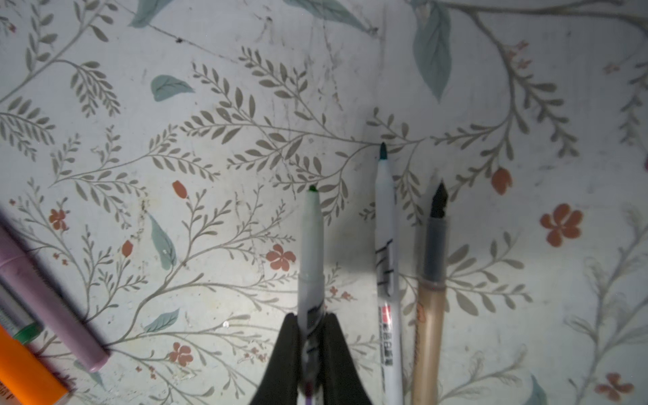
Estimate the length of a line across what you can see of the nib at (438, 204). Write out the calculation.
Physical span ≈ 1.5 cm
Edges: (437, 217), (442, 182)
Apparent span = √((442 - 437)² + (217 - 182)²) = 35 px
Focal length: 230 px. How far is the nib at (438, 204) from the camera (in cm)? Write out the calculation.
Depth = focal length · physical span / apparent span = 230 · 1.5 / 35 = 9.9 cm
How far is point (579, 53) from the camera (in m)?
0.09
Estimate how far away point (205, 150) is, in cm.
11.6
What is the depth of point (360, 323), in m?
0.12
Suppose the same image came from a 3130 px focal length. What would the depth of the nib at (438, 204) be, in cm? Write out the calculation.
Depth = focal length · physical span / apparent span = 3130 · 1.5 / 35 = 134.1 cm
